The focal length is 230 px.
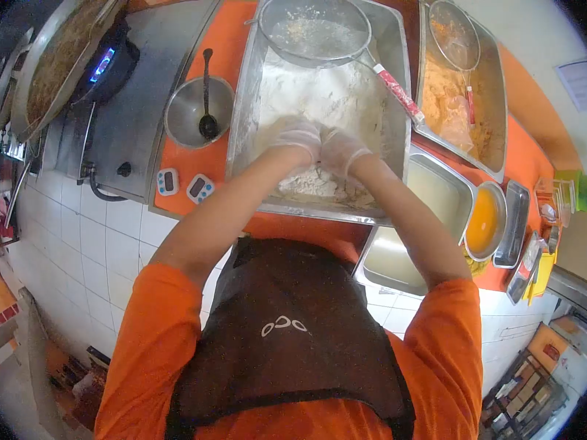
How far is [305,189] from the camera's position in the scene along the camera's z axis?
1.530ft

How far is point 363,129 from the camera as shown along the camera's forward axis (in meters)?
0.500

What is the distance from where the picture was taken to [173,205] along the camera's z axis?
19.85 inches

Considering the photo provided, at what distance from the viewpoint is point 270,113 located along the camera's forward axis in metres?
0.476

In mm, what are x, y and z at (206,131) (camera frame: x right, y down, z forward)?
(-203, -210, 475)

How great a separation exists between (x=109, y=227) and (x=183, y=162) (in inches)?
59.75

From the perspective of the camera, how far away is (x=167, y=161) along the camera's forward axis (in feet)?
1.634

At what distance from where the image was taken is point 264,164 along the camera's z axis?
31.6 cm

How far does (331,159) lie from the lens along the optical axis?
39.3 cm

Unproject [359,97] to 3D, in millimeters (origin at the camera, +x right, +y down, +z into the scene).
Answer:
(163, -300, 478)

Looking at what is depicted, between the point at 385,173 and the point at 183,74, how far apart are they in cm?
56.5

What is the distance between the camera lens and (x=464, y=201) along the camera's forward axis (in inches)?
18.75

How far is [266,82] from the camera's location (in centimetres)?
45.0

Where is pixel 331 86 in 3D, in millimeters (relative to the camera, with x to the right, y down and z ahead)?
(93, -321, 470)
